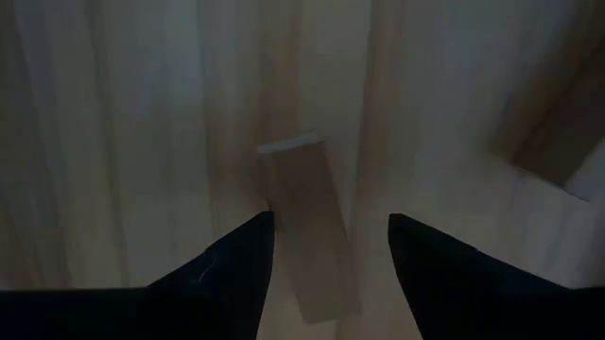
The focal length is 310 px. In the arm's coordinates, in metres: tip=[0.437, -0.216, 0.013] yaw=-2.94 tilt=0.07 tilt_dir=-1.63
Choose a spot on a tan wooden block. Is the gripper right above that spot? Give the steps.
Tan wooden block: at (304, 212)
Going straight down, the gripper lands at: (332, 212)
Error right in the image: about -0.011 m
Error up in the image: about 0.000 m
Image right, in the arm's axes = (cos(yaw), sin(yaw)) = (cos(-2.94), sin(-2.94)) = (-0.980, -0.200)
Image up, in the arm's axes = (-sin(yaw), cos(yaw)) = (0.200, -0.980)
Move = error right * image right + error up * image up = -0.011 * (-0.980, -0.200) + 0.000 * (0.200, -0.980) = (0.011, 0.002) m
New position = tip + move = (0.437, -0.216) + (0.011, 0.002) = (0.448, -0.214) m
Distance to move = sqrt(0.011^2 + 0.002^2) = 0.011 m
Lined up (within 0.02 m)? 0.011 < 0.02, so yes
